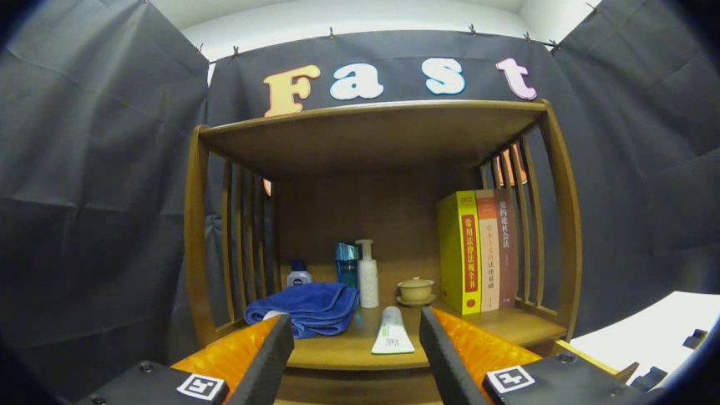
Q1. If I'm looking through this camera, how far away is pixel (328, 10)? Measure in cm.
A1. 124.6 cm

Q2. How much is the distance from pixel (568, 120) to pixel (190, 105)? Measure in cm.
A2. 175.1 cm

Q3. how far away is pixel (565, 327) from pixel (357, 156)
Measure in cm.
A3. 54.8 cm

